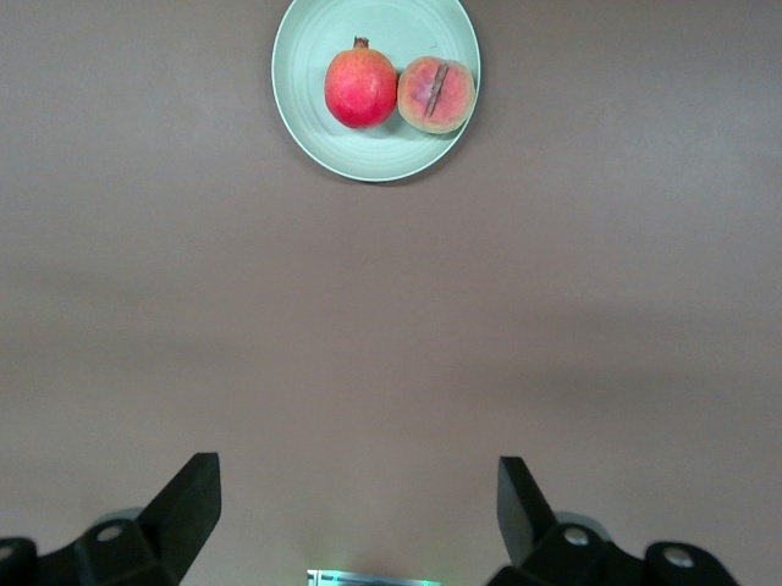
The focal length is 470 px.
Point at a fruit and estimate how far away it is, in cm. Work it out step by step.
Position in the image: (359, 88)
Edge pixels: (333, 60), (389, 116)
Span in the image = sqrt((389 - 333)^2 + (116 - 60)^2) = 79 px
Actual span: about 7.9 cm
Depth = focal length * actual span / span in the image = 470 * 7.9 / 79 = 47.0 cm
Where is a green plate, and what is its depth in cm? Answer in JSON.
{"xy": [406, 29], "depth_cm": 51.9}
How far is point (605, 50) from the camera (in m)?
0.514
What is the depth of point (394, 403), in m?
0.613
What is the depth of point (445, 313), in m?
0.584
